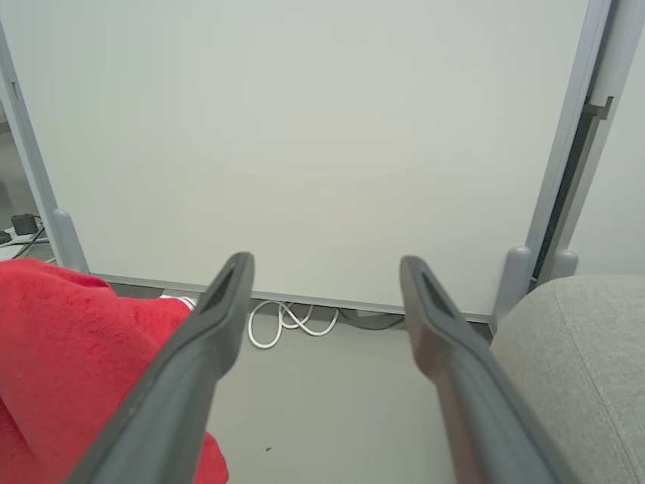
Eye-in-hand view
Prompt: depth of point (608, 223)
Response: 616 millimetres

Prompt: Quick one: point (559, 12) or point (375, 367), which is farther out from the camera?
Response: point (375, 367)

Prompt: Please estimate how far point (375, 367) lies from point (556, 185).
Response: 464 millimetres

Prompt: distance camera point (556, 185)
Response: 607 millimetres

